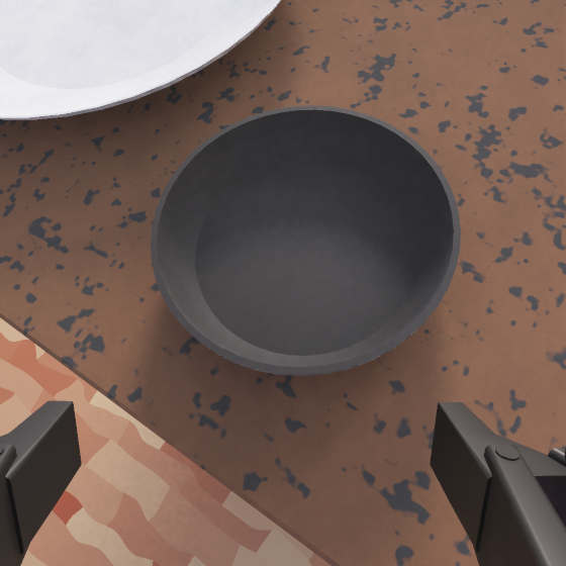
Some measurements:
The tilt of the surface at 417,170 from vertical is 15°.
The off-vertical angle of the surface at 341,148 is 33°.
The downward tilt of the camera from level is 66°.
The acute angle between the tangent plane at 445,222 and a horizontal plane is 77°.
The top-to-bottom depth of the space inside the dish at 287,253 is 0.023 m.
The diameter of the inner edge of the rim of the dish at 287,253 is 0.120 m.
